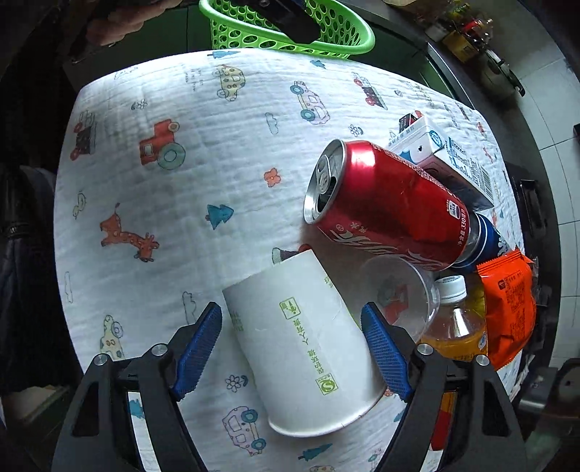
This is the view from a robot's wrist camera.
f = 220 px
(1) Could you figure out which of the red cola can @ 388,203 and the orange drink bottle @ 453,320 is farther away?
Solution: Probably the orange drink bottle.
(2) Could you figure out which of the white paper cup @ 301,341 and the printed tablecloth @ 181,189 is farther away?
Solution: Probably the printed tablecloth.
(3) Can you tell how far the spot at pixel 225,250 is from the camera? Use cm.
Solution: It's roughly 13.7 centimetres from the lens.
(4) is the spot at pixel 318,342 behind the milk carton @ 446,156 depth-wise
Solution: No.
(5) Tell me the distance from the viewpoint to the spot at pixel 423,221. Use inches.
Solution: Roughly 4.3 inches from the viewpoint.
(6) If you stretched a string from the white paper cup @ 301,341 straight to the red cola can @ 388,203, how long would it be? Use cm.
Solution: Best guess: 7.8 centimetres.
